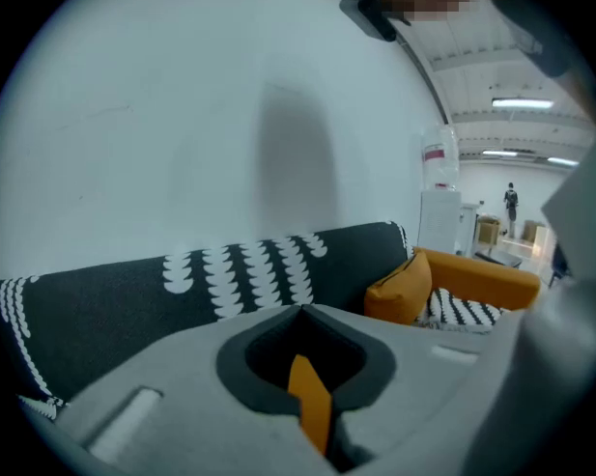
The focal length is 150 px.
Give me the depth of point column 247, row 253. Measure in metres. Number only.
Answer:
0.245
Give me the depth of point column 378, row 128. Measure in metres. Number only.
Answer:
0.468
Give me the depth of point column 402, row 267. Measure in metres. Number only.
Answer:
0.389
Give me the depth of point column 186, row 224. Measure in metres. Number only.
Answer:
0.222
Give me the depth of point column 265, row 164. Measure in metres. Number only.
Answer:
0.279
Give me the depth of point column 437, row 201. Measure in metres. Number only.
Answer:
0.750
